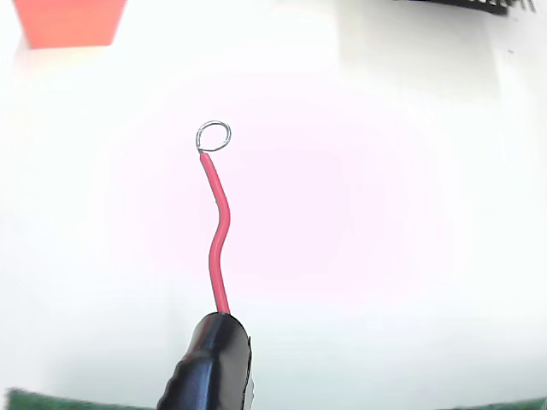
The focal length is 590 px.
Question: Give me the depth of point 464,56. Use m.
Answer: 0.316

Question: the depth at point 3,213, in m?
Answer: 0.258

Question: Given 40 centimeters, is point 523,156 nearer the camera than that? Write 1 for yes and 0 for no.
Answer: 1

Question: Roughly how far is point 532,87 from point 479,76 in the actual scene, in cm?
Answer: 3.6

